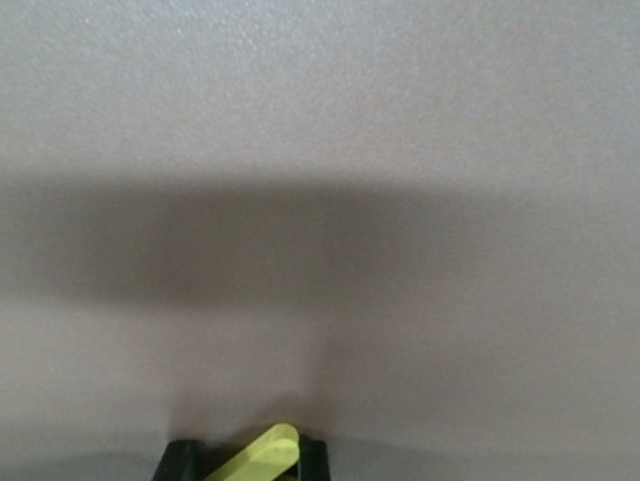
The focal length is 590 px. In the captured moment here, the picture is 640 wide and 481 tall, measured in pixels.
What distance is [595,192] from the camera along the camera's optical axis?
0.152m

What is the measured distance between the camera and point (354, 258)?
0.482ft

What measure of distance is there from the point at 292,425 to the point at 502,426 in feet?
0.190

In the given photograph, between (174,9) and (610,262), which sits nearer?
(174,9)

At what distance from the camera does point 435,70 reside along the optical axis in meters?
0.139

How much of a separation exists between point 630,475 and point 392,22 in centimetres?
14.3

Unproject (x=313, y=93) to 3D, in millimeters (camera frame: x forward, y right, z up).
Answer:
(137, -2, 34)

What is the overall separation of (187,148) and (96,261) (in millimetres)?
35

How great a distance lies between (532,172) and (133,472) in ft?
0.422

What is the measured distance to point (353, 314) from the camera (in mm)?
150

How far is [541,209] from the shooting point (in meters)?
0.151

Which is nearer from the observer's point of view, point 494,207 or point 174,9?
point 174,9

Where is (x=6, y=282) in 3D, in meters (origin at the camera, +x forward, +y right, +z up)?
(0.137, -0.076, -0.010)

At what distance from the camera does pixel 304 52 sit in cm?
13.4

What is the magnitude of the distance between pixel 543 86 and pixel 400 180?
4.0 cm

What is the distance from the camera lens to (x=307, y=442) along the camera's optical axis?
156 mm

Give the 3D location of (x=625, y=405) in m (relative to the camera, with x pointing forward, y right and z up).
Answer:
(0.167, 0.085, -0.046)

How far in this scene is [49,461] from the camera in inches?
5.84

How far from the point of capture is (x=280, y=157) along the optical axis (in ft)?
0.456

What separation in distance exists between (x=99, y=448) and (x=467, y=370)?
9.9cm
